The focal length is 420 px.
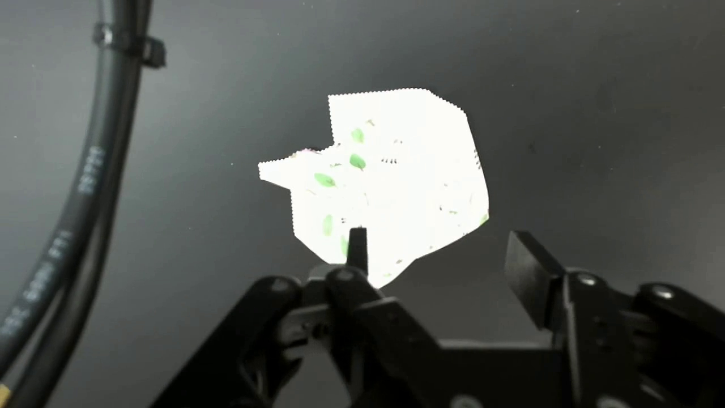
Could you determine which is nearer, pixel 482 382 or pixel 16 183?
pixel 482 382

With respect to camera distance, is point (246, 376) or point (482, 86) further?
point (482, 86)

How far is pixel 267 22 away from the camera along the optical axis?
304mm

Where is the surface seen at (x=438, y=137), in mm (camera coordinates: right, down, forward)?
(58, -54, 328)

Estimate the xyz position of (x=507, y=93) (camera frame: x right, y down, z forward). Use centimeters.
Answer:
(11.0, -8.6, 32.0)

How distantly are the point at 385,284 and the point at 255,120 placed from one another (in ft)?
0.590

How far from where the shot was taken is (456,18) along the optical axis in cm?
30.2

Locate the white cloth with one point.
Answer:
(391,170)

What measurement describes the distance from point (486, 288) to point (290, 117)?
22.8 cm

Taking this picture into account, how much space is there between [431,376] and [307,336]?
50 mm

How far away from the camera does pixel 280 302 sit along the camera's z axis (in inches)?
4.26

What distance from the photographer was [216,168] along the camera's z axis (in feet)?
1.117

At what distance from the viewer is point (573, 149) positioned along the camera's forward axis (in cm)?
33.4

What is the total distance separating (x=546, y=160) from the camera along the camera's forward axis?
0.338 m

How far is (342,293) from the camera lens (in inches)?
4.50

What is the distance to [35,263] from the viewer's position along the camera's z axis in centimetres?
37.2

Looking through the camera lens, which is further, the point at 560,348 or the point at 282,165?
the point at 282,165

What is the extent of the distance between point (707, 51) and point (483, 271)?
0.776 feet
